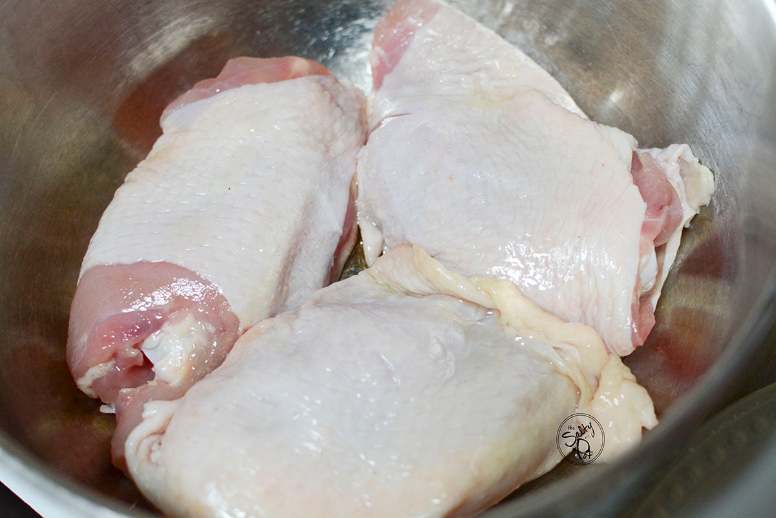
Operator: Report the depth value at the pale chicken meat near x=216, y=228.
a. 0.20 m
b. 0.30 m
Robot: b
